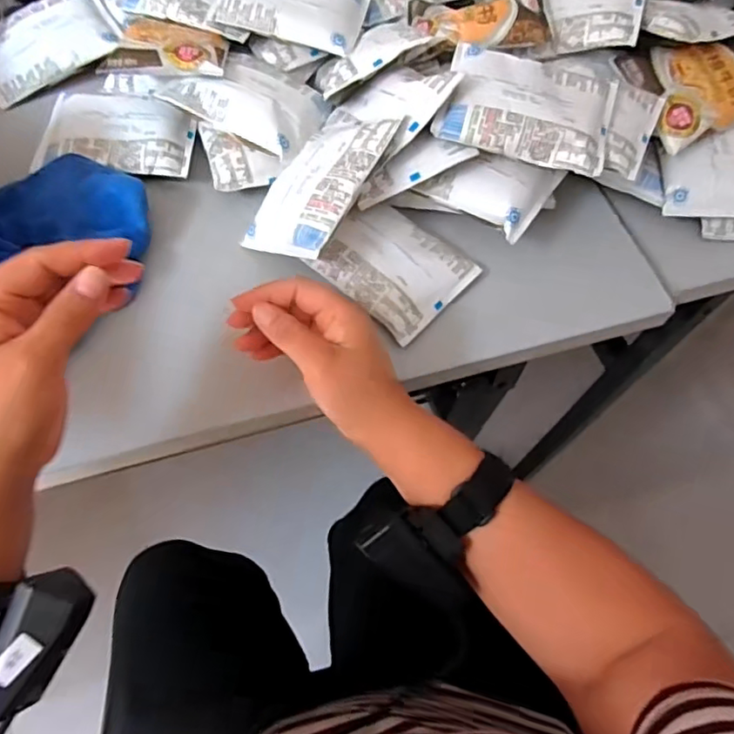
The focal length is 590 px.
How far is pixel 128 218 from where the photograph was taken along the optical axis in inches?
18.02

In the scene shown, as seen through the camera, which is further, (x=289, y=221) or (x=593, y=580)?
(x=289, y=221)

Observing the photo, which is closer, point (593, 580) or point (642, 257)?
point (593, 580)

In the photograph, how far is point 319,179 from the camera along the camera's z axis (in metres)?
0.447

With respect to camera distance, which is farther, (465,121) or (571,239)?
(571,239)

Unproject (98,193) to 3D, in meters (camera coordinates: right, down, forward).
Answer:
(-0.214, -0.138, 0.469)

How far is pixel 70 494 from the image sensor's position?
3.727 ft

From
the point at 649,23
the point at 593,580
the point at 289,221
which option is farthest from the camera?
the point at 649,23

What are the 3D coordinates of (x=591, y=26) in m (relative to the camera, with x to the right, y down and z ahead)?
(0.188, -0.285, 0.501)

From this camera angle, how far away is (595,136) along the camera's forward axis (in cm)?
45.5

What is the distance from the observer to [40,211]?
1.522 feet

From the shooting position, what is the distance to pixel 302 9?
1.716 ft

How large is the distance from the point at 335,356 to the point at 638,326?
28.2 centimetres

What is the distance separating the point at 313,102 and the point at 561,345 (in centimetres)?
29.8

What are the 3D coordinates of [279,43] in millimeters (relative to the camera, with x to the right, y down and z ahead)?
(-79, -294, 538)

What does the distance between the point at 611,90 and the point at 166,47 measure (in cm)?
36.8

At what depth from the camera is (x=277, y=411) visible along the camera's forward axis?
1.454 feet

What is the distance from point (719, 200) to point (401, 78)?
0.292m

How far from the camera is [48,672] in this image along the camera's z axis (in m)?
0.289

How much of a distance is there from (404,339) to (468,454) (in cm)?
11.9

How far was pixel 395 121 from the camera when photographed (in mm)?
449

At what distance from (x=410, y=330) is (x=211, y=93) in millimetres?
261

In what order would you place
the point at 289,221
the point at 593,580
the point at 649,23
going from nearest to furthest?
the point at 593,580, the point at 289,221, the point at 649,23
